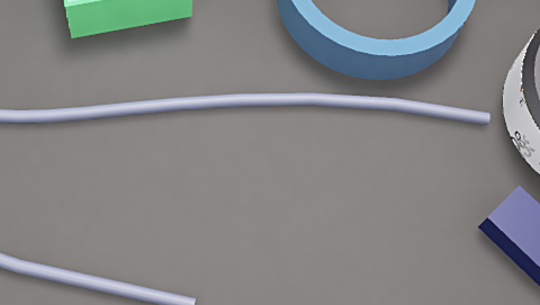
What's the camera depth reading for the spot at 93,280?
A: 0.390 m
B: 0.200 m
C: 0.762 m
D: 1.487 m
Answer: A
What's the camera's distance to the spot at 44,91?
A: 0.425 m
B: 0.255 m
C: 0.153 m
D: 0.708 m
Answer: A
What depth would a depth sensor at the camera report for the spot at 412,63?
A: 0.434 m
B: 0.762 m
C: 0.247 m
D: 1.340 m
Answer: A
